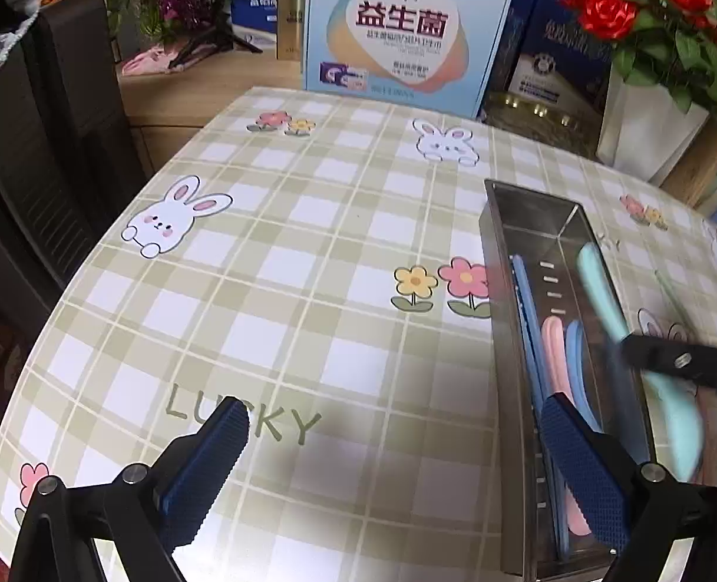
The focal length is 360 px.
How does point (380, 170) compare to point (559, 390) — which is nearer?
point (559, 390)

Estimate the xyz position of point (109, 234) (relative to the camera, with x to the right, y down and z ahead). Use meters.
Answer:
(-0.224, -0.050, 0.265)

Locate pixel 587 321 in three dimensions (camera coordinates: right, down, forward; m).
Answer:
(0.179, 0.024, 0.242)

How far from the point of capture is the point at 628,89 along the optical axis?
1.061 ft

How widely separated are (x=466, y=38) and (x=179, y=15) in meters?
0.596

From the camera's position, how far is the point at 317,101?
419 mm

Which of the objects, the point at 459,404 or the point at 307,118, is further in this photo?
the point at 307,118

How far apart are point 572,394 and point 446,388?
0.278ft

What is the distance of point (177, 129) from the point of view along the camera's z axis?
0.476m

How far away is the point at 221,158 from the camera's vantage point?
332mm

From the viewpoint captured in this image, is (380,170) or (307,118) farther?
(307,118)

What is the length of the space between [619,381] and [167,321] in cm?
30.5

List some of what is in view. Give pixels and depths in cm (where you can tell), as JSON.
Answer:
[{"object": "black chair", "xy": [23, 149]}, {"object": "long steel tray", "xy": [498, 278]}, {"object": "pink spoon", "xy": [555, 355], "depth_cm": 21.2}]

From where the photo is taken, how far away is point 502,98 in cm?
54.3

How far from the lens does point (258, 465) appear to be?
6.88 inches

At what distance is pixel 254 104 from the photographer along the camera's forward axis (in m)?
0.408

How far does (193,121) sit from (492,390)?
526 millimetres

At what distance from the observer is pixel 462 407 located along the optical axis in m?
0.202
